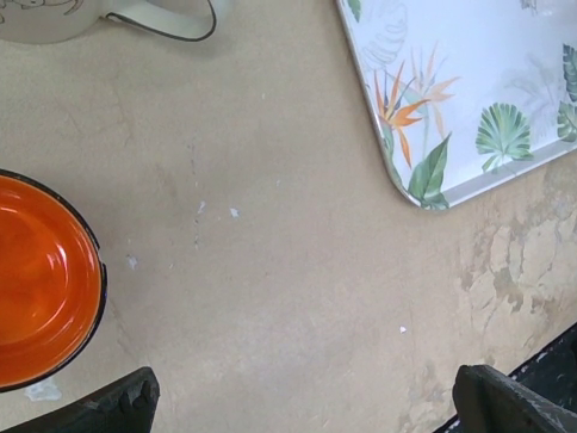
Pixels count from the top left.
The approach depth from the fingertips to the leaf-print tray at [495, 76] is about 357 mm.
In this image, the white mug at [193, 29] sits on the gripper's left.
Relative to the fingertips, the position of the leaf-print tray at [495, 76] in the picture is higher.
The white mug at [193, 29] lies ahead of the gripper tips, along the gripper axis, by 216 mm.
